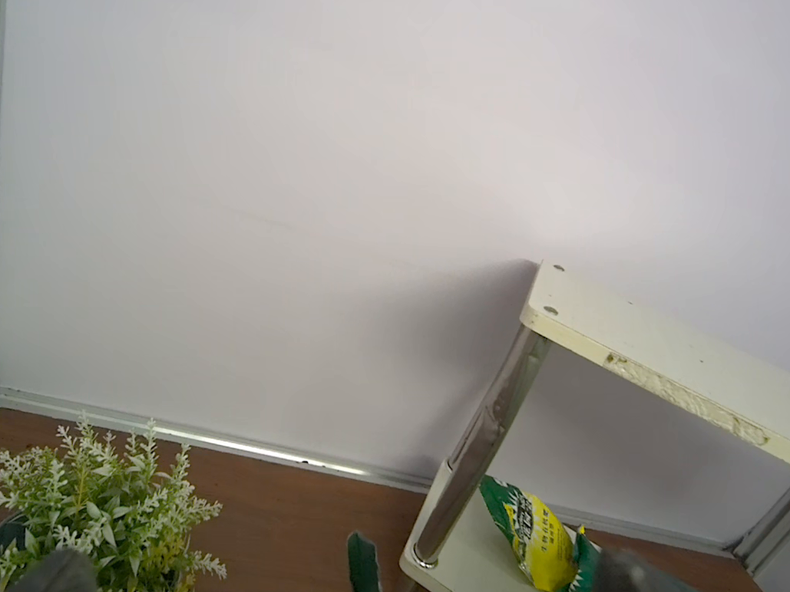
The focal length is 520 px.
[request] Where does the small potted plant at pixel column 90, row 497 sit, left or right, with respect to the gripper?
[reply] I'm going with left.
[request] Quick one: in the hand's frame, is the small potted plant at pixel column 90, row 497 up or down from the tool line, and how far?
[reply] The gripper should go 19.1 cm down.
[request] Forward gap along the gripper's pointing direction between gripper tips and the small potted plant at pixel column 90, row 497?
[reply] Roughly 17.4 cm ahead of the tips.
